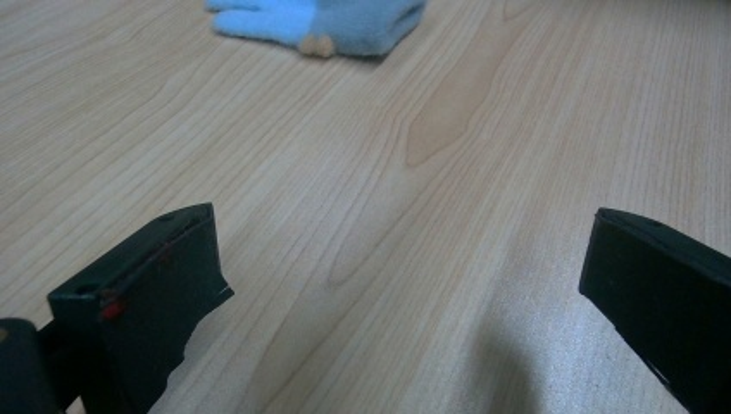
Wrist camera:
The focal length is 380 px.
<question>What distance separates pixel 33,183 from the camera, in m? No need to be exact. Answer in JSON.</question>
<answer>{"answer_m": 0.15}</answer>
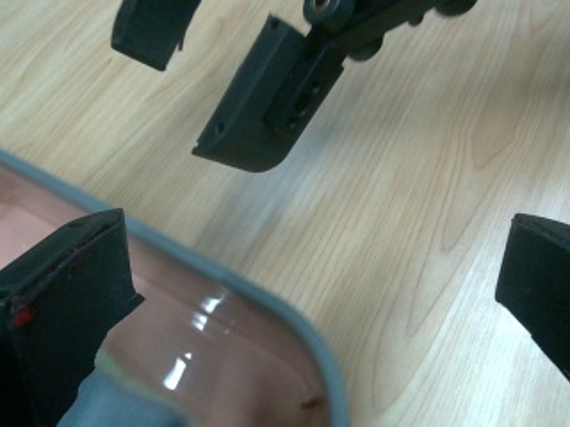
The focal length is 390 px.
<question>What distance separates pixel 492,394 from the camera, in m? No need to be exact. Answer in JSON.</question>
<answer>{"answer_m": 0.18}</answer>
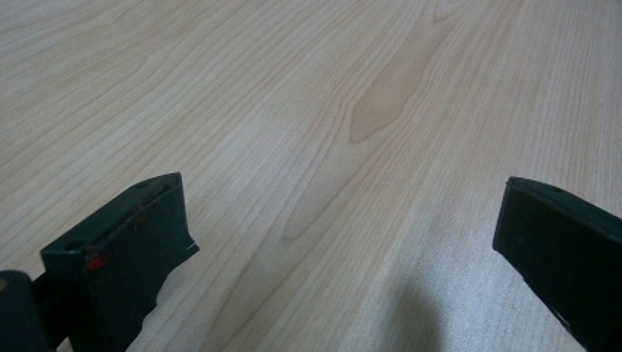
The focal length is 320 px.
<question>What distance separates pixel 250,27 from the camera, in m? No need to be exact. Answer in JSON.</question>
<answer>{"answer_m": 0.21}</answer>
